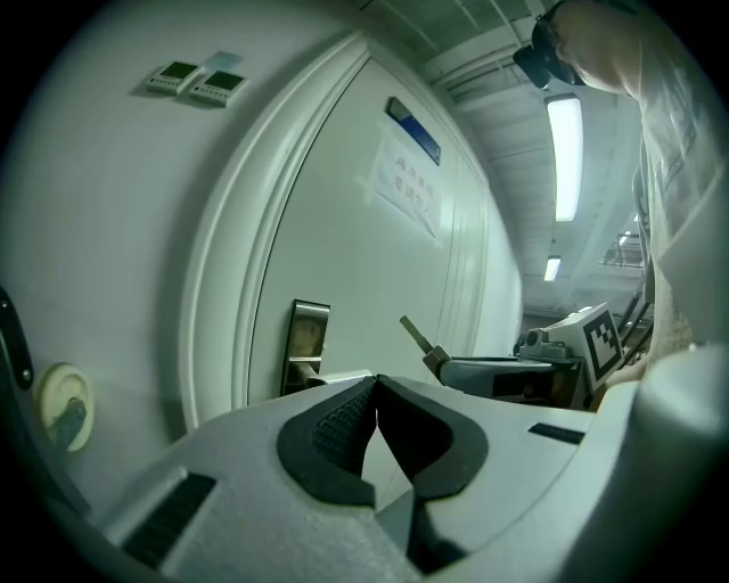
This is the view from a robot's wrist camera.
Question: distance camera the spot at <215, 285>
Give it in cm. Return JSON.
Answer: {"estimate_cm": 19.3}

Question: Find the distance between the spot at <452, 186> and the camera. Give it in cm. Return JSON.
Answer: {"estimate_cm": 63.4}

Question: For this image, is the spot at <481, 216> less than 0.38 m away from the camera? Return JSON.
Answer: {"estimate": false}

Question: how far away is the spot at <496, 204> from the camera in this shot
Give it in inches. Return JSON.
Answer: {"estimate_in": 48.5}

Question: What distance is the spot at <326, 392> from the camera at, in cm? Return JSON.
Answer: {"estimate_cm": 8.8}

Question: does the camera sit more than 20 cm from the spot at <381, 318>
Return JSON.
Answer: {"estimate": true}

